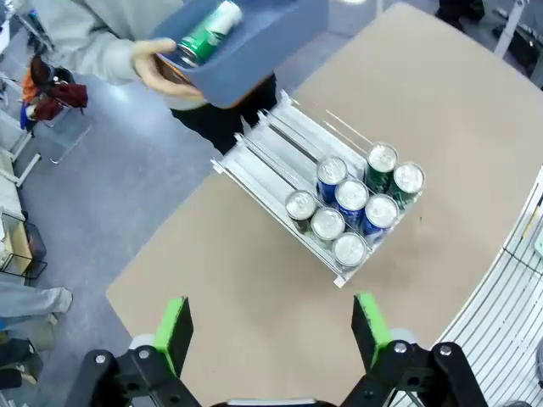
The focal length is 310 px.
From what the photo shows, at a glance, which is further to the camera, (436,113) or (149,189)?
(149,189)

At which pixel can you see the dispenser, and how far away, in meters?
(271, 156), 0.666 meters

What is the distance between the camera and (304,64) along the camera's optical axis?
185.1 cm

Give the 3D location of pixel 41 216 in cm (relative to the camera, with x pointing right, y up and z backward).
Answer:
(-182.6, -8.5, -193.2)

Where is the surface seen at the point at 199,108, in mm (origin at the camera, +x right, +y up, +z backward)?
(-196, 263, -779)

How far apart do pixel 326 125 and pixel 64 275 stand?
2.00 metres

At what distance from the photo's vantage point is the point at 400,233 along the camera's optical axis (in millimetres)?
569

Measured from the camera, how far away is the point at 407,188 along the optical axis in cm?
45.0

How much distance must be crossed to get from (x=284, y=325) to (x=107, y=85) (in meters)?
2.52

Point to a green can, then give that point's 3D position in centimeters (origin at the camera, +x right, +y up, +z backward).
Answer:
(210, 32), at (-10.3, 29.0, -44.8)

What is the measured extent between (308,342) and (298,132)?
44.4 cm

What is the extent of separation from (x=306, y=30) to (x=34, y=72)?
6.899 feet

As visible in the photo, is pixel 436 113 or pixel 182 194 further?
pixel 182 194

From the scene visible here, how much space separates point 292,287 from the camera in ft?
1.92

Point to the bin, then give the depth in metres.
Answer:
(271, 51), 0.434 metres

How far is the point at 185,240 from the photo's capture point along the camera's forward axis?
0.66 metres

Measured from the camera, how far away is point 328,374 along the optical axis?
1.703 ft

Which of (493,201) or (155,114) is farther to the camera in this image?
(155,114)

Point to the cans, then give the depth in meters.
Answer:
[352,208], 0.461 meters

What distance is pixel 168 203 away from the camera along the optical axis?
1.73 metres

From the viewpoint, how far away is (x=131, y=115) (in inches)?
79.29
